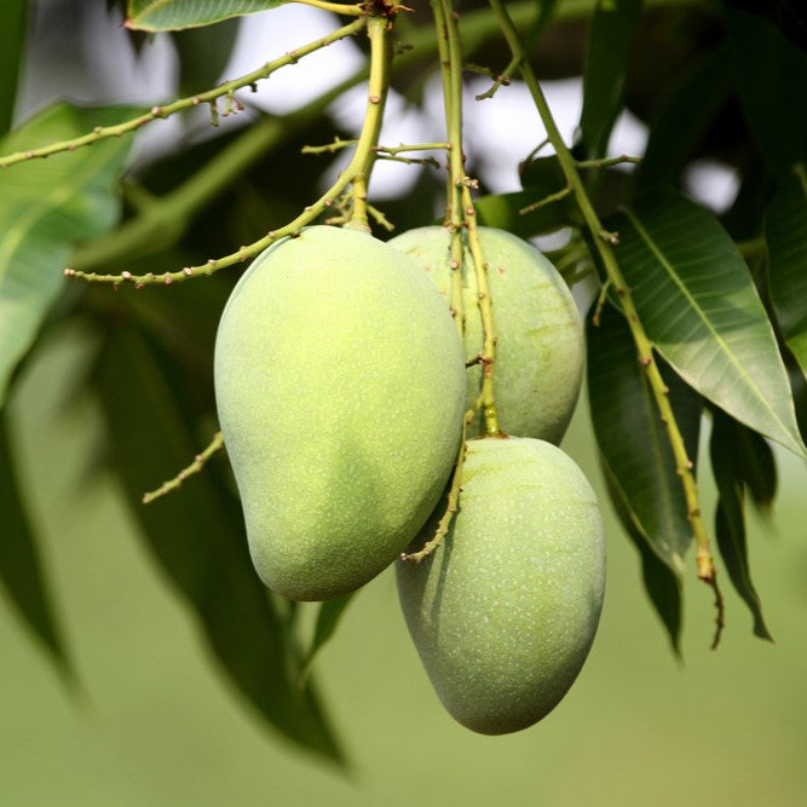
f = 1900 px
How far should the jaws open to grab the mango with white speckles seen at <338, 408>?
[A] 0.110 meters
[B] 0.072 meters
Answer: [B] 0.072 meters
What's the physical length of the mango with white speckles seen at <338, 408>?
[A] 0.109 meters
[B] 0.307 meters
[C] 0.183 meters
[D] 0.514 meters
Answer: [A] 0.109 meters
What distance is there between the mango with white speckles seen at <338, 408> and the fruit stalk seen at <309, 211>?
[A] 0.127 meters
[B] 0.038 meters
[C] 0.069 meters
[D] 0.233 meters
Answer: [C] 0.069 meters
